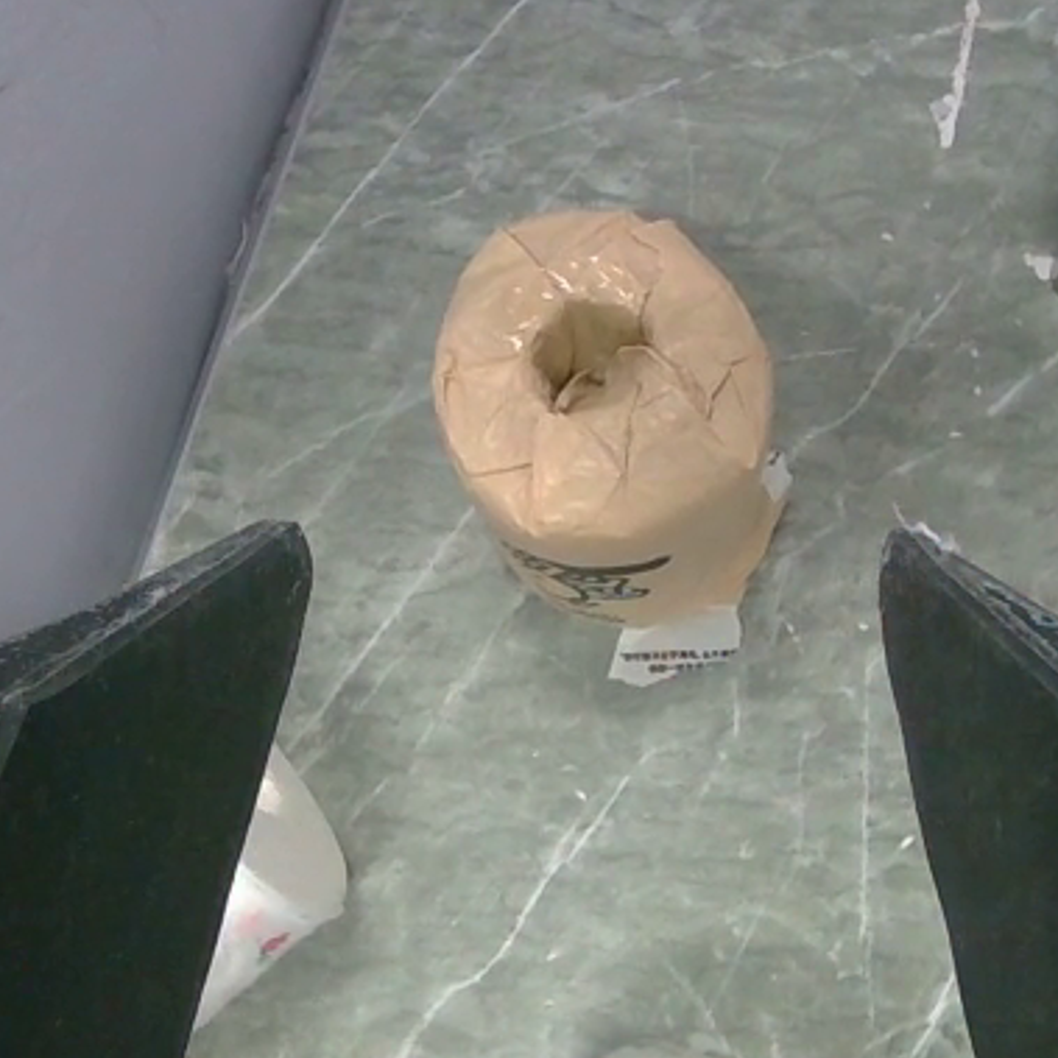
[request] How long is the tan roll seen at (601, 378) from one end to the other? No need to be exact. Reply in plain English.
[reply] Best guess, 14 cm.
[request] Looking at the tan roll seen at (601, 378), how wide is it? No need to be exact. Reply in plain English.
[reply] About 10 cm across.
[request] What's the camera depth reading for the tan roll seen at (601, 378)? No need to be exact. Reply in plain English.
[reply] 33 cm.
